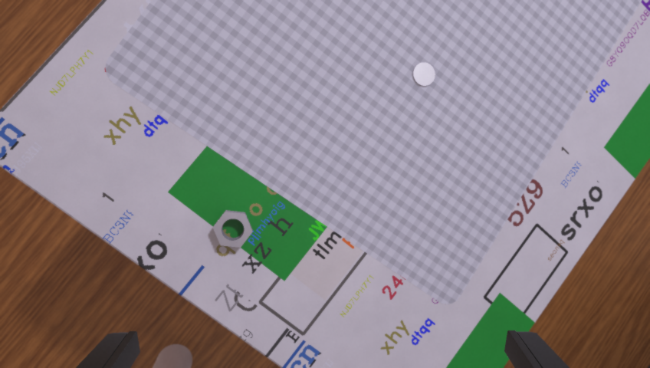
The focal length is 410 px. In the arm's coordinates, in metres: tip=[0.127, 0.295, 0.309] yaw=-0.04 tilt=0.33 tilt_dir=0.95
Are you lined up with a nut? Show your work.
Nut: pixel (229, 240)
Going straight down, the gripper lands at: (268, 224)
Error right in the picture: about -0.038 m
Error up in the picture: about -0.012 m
Picture right, in the arm's axes = (cos(yaw), sin(yaw)) = (cos(-0.04), sin(-0.04)) = (0.999, -0.040)
Picture up, in the arm's axes = (-sin(yaw), cos(yaw)) = (0.040, 0.999)
Move = error right * picture right + error up * picture up = -0.038 * (0.999, -0.040) + (-0.012) * (0.040, 0.999) = (-0.038, -0.010) m
Goal = tip + move = (0.127, 0.295) + (-0.038, -0.010) = (0.089, 0.285) m
Length of the move = sqrt((-0.038)^2 + (-0.010)^2) = 0.039 m
Lined up (within 0.02 m)? 0.039 >= 0.02, so no
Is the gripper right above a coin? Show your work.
Coin: pixel (424, 73)
Going straight down, the gripper lands at: (268, 224)
Error right in the picture: about 0.165 m
Error up in the picture: about 0.156 m
Picture right, in the arm's axes = (cos(yaw), sin(yaw)) = (cos(-0.04), sin(-0.04)) = (0.999, -0.040)
Picture up, in the arm's axes = (-sin(yaw), cos(yaw)) = (0.040, 0.999)
Move = error right * picture right + error up * picture up = 0.165 * (0.999, -0.040) + 0.156 * (0.040, 0.999) = (0.171, 0.149) m
Goal = tip + move = (0.127, 0.295) + (0.171, 0.149) = (0.298, 0.444) m
Length of the move = sqrt(0.171^2 + 0.149^2) = 0.227 m
Lined up (within 0.02 m)? 0.227 >= 0.02, so no
